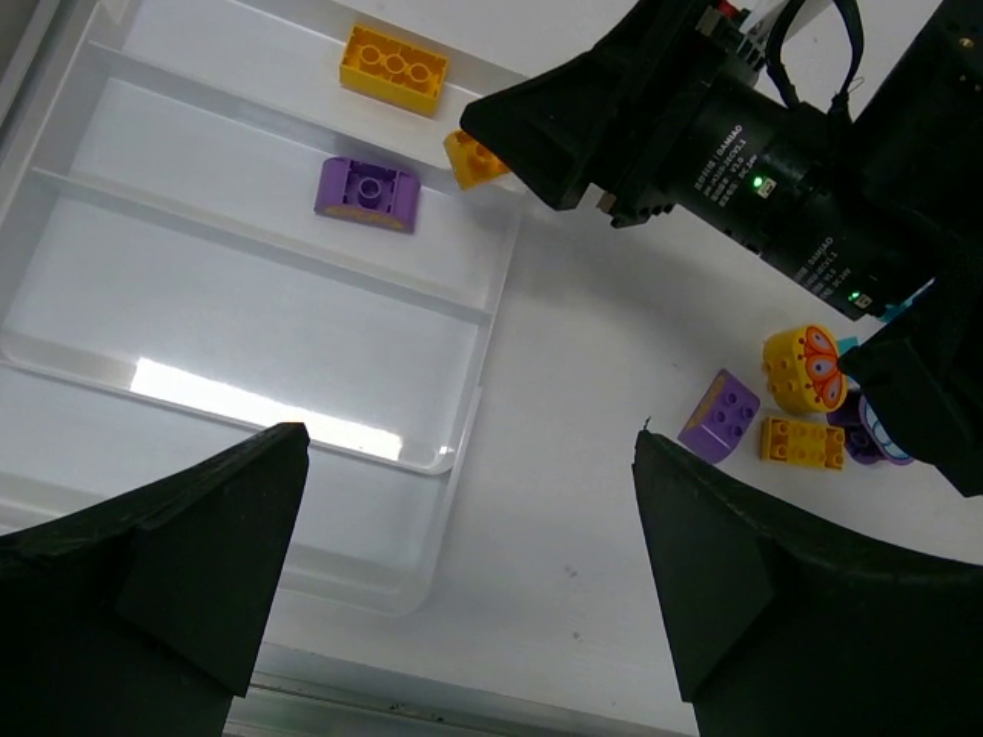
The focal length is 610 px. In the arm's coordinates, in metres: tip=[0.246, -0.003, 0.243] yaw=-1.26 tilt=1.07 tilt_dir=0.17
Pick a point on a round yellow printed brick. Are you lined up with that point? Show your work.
Round yellow printed brick: pixel (808, 367)
Spot straight below the gripper: (387, 461)
Error right in the picture: about 0.286 m
Error up in the picture: about 0.070 m
Picture right, in the arm's axes = (cos(yaw), sin(yaw)) = (cos(-1.26), sin(-1.26)) = (0.306, -0.952)
Picture up, in the arm's axes = (-sin(yaw), cos(yaw)) = (0.952, 0.306)
Move = error right * picture right + error up * picture up = 0.286 * (0.306, -0.952) + 0.070 * (0.952, 0.306) = (0.154, -0.251) m
New position = tip + move = (0.246, -0.003) + (0.154, -0.251) = (0.400, -0.254) m
Distance to move = sqrt(0.154^2 + (-0.251)^2) = 0.294 m
Lined up (within 0.02 m)? 0.294 >= 0.02, so no
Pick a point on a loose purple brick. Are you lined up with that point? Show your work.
Loose purple brick: pixel (722, 415)
Spot straight below the gripper: (387, 461)
Error right in the picture: about 0.224 m
Error up in the picture: about 0.035 m
Picture right, in the arm's axes = (cos(yaw), sin(yaw)) = (cos(-1.26), sin(-1.26)) = (0.306, -0.952)
Picture up, in the arm's axes = (-sin(yaw), cos(yaw)) = (0.952, 0.306)
Move = error right * picture right + error up * picture up = 0.224 * (0.306, -0.952) + 0.035 * (0.952, 0.306) = (0.102, -0.203) m
New position = tip + move = (0.246, -0.003) + (0.102, -0.203) = (0.348, -0.206) m
Distance to move = sqrt(0.102^2 + (-0.203)^2) = 0.227 m
Lined up (within 0.02 m)? 0.227 >= 0.02, so no
